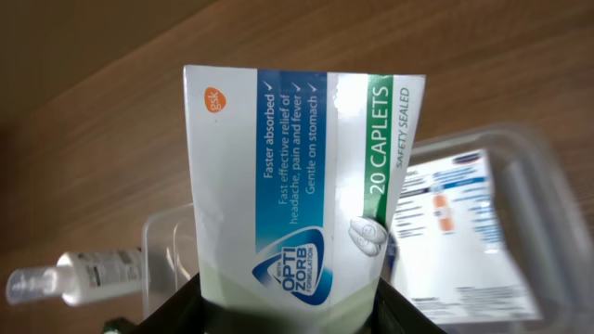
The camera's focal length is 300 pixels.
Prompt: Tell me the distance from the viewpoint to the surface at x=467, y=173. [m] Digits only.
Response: 0.193

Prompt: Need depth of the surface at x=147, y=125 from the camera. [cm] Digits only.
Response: 45.0

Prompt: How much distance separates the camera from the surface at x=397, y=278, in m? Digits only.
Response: 0.203

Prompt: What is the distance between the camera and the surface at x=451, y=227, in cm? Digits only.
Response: 19.1

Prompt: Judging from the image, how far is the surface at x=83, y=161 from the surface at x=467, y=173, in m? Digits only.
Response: 0.554

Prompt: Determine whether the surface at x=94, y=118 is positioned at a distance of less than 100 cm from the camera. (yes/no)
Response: yes

